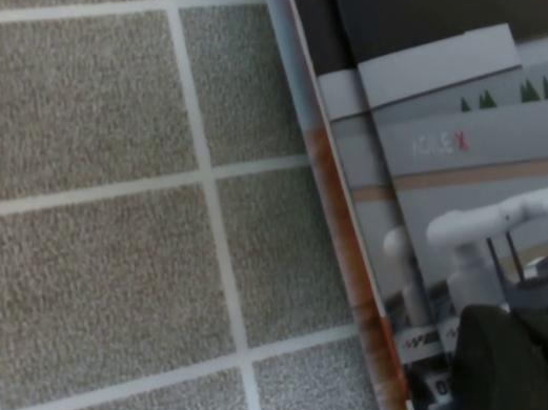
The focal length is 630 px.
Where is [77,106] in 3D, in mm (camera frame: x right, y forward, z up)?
(-58, 187, 29)

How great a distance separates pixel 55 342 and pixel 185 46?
0.321 feet

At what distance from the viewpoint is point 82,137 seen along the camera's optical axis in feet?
0.610

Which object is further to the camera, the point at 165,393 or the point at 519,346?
the point at 165,393

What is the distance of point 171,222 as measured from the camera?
0.189m

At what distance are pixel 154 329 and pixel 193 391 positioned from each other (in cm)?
2.1

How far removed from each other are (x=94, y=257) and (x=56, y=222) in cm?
1.5

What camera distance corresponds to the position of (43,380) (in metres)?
0.174

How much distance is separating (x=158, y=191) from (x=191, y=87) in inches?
1.40

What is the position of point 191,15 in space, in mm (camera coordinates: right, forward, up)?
(-26, 204, 61)

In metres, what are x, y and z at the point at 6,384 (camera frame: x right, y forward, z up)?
(-0.072, 0.172, -0.049)

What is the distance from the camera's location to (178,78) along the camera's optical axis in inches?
7.82

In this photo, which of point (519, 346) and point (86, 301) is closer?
point (519, 346)

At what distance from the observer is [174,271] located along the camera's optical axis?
0.612 ft

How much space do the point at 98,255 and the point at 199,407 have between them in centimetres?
5.2

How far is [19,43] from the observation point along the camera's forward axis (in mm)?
188

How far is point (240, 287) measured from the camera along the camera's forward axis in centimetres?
19.1

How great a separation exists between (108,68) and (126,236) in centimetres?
5.2

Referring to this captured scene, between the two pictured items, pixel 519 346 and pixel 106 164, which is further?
pixel 106 164

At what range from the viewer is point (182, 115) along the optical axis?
196 millimetres

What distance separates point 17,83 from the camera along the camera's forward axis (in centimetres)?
18.6
